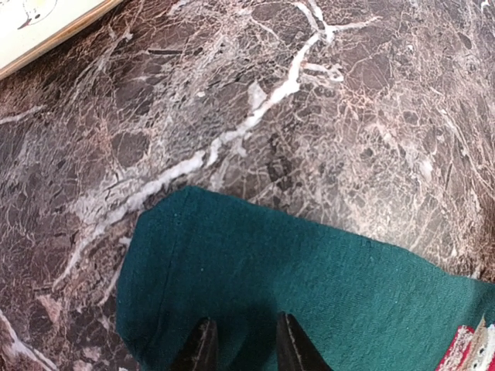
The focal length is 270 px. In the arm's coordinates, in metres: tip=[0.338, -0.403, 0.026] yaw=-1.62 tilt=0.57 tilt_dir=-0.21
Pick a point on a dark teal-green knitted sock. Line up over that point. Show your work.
Dark teal-green knitted sock: pixel (230, 260)
Where the gripper would land: (245, 322)
Gap right in the picture ≈ -0.005 m
Gap up in the picture ≈ 0.025 m
Picture right, in the arm's axes = (cos(yaw), sin(yaw)) = (cos(-1.62), sin(-1.62)) = (-0.049, -0.999)
Picture up, in the arm's axes = (-sin(yaw), cos(yaw)) = (0.999, -0.049)
Move = gap right × picture right + gap up × picture up = -0.005 × (-0.049, -0.999) + 0.025 × (0.999, -0.049) = (0.025, 0.004) m
Target = tip + move = (0.338, -0.403) + (0.025, 0.004) = (0.363, -0.399) m
Length of the move = √(0.025² + 0.004²) = 0.025 m
Lined up before the move (within 0.02 m)? 0.025 ≥ 0.02, so no
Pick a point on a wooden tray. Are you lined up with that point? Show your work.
Wooden tray: pixel (35, 26)
Where the gripper would land: (245, 322)
Gap right in the picture ≈ -0.113 m
Gap up in the picture ≈ 0.142 m
Picture right, in the arm's axes = (cos(yaw), sin(yaw)) = (cos(-1.62), sin(-1.62)) = (-0.049, -0.999)
Picture up, in the arm's axes = (-sin(yaw), cos(yaw)) = (0.999, -0.049)
Move = gap right × picture right + gap up × picture up = -0.113 × (-0.049, -0.999) + 0.142 × (0.999, -0.049) = (0.147, 0.106) m
Target = tip + move = (0.338, -0.403) + (0.147, 0.106) = (0.485, -0.297) m
Length of the move = √(0.147² + 0.106²) = 0.181 m
Lined up (within 0.02 m)? 0.181 ≥ 0.02, so no
